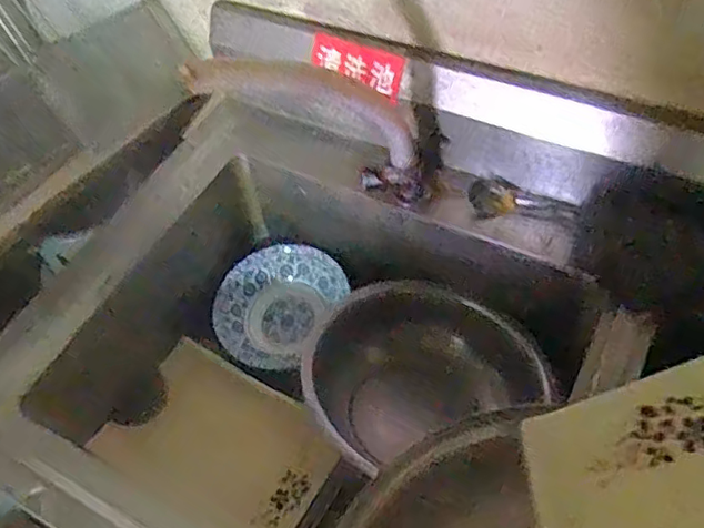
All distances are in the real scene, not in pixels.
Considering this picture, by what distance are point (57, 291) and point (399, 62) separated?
47.5cm

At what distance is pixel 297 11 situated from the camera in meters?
0.820

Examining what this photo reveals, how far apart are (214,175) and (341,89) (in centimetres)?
20.1

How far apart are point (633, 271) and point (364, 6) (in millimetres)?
431

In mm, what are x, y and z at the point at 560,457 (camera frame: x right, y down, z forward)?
(146, 136, 458)

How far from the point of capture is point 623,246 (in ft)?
2.403

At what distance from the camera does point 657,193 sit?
705 millimetres

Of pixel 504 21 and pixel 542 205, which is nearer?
pixel 504 21

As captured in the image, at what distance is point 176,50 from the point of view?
0.954 meters

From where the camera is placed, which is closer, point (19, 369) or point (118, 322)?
point (19, 369)

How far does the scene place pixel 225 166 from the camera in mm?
873

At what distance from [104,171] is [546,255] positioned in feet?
1.966

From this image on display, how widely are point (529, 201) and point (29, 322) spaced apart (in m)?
0.589

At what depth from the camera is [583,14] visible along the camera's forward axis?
650mm

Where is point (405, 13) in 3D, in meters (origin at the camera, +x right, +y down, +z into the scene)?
(0.060, -0.281, 0.732)

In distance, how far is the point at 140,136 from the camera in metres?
0.898

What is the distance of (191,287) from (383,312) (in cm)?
27.5

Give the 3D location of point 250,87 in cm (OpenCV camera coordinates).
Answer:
(-14.0, -24.4, 89.9)

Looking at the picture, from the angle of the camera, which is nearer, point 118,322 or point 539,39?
point 539,39

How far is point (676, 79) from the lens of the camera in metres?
0.643

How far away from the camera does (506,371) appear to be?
78.6cm
